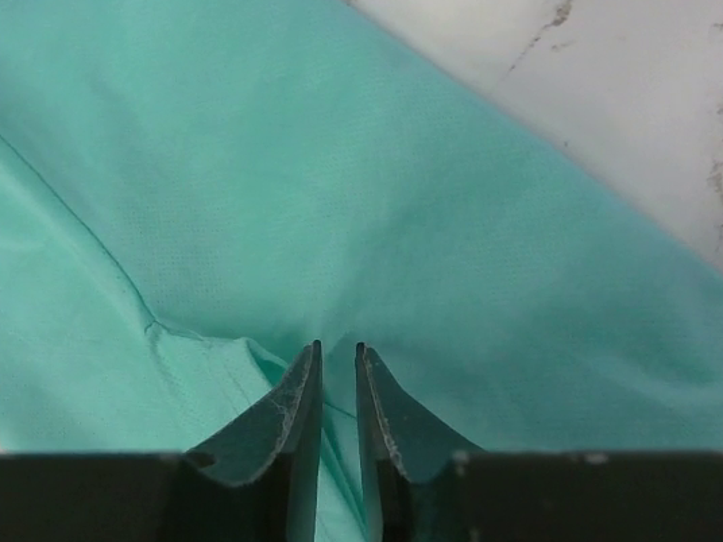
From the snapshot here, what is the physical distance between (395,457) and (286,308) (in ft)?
0.341

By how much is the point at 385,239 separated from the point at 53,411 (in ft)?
0.502

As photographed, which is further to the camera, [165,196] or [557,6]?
[165,196]

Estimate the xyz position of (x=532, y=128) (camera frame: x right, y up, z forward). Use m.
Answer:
(0.052, 0.043, 0.163)

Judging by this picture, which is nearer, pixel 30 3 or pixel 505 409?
pixel 505 409

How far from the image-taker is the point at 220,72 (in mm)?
185

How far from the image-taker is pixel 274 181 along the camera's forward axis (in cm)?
17.7

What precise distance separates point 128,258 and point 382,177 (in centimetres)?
9.7

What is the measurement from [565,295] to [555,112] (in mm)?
56

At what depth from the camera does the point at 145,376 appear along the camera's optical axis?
0.191 meters

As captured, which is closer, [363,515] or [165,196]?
[363,515]

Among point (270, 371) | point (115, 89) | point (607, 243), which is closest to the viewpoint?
point (607, 243)

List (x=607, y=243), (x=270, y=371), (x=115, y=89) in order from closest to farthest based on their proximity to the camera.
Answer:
1. (x=607, y=243)
2. (x=270, y=371)
3. (x=115, y=89)

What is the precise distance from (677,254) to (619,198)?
22 mm

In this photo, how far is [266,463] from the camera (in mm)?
73

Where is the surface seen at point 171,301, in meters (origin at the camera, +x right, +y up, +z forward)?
(-0.067, -0.011, 0.185)

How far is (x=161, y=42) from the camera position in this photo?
0.191 metres

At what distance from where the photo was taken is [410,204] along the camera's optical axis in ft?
0.540

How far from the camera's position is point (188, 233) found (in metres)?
0.184

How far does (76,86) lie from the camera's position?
199 millimetres

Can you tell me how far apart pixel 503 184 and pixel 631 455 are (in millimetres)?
132

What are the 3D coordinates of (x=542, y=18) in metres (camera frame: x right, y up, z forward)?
(0.054, 0.076, 0.162)

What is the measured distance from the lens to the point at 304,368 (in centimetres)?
12.6
